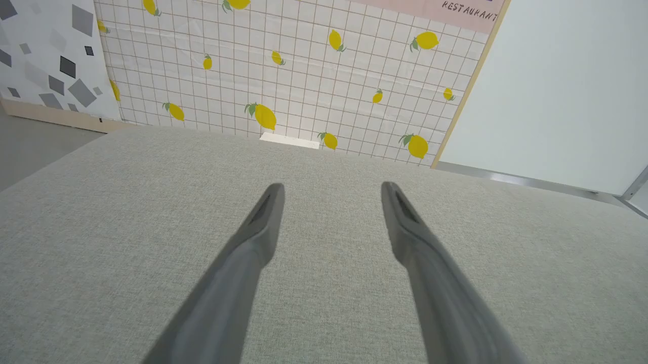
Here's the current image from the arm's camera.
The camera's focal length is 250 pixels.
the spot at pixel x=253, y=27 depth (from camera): 76.3 cm
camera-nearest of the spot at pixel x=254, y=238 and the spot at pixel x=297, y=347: the spot at pixel x=254, y=238
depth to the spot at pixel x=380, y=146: 95.1 cm
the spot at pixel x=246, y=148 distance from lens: 39.7 cm
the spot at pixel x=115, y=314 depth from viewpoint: 16.8 cm
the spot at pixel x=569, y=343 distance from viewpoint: 19.8 cm
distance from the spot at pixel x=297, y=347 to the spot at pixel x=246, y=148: 29.8 cm
